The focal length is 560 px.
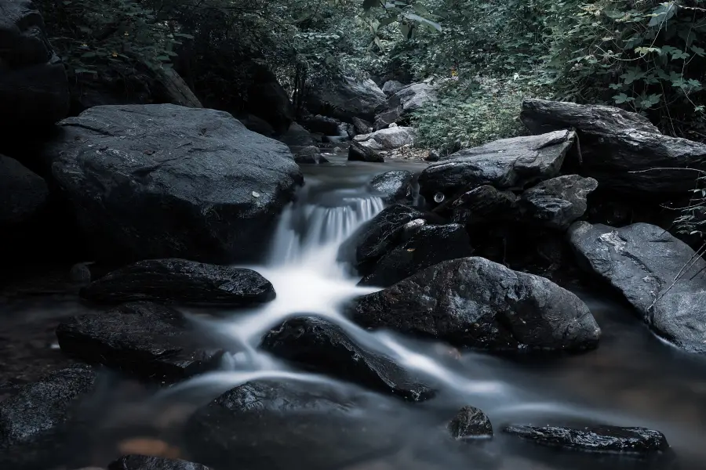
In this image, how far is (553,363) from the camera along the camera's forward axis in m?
4.46

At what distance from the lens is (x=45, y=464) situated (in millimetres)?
2947

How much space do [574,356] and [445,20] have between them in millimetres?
8544

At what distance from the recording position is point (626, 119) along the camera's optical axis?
244 inches

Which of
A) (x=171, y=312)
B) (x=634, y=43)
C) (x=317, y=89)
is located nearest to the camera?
(x=171, y=312)

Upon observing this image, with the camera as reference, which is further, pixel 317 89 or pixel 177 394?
pixel 317 89

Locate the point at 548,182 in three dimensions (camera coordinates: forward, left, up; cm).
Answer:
(600, -208, 55)

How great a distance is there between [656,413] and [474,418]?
1340 mm

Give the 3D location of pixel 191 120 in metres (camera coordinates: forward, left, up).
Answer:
(7.13, 2.04, 1.45)

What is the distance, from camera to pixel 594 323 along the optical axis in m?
4.78

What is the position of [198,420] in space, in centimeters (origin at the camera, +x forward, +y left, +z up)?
(345, 94, -114)

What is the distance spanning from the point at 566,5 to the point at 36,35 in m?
7.16

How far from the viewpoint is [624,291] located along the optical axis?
535cm

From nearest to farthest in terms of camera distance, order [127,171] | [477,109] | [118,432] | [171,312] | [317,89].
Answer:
[118,432]
[171,312]
[127,171]
[477,109]
[317,89]

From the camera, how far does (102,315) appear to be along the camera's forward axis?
4.30m

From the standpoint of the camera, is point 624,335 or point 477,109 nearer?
point 624,335

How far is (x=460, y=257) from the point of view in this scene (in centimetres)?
560

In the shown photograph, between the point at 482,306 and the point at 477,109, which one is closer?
the point at 482,306

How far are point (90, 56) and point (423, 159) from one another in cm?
609

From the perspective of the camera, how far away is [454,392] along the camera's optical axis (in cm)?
412

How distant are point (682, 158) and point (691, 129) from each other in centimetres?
154

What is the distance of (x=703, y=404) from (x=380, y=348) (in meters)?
2.34

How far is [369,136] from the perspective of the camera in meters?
14.5
